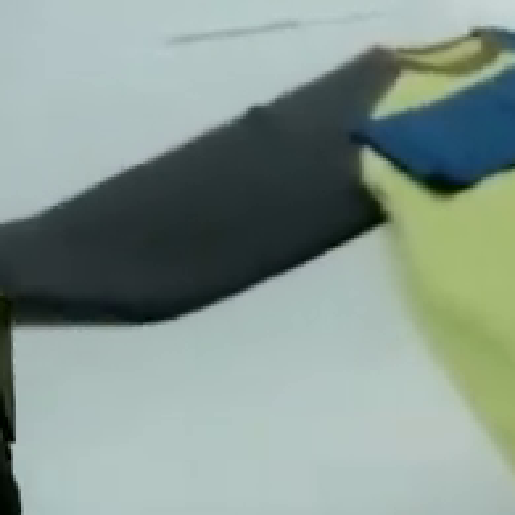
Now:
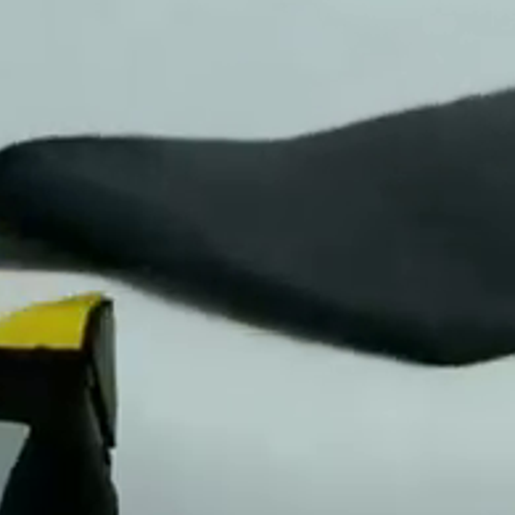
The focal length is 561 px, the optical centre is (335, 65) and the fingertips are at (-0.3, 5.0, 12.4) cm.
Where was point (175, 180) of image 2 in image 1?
out of view
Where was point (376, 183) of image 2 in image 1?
[104, 222]
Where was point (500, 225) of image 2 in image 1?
[192, 228]
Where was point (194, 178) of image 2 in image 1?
out of view
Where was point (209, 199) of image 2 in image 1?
out of view
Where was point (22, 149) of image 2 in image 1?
out of view
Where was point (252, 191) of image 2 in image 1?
[24, 247]
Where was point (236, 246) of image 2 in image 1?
[24, 280]
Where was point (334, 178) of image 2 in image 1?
[76, 226]
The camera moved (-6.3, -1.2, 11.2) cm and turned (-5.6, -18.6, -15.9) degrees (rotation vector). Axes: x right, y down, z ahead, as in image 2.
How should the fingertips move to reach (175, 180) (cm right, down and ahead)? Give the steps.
Match in image 1: out of view, so can't triangulate
Depth ≈ 19.2 cm
Right of the camera ≈ -5.7 cm
Down from the camera ≈ 4.1 cm
Offset = (right, down, depth) - fingertips = (-5.7, 4.1, 19.2) - (-0.3, 5.0, 12.4) = (-5.4, -0.9, 6.8) cm
Between the fingers? no
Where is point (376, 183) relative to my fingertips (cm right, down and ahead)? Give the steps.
Match in image 1: (104, 222)
Lens distortion: too large to triangulate
Depth ≈ 21.7 cm
Right of the camera = (x - centre x) × depth / focal length = (376 - 335) × 21.7 / 561 = 1.6 cm
Down from the camera = (y - centre y) × depth / focal length = (183 - 65) × 21.7 / 561 = 4.6 cm
Offset = (right, down, depth) - fingertips = (1.6, 4.6, 21.7) - (-0.3, 5.0, 12.4) = (1.9, -0.4, 9.3) cm
Between the fingers? no
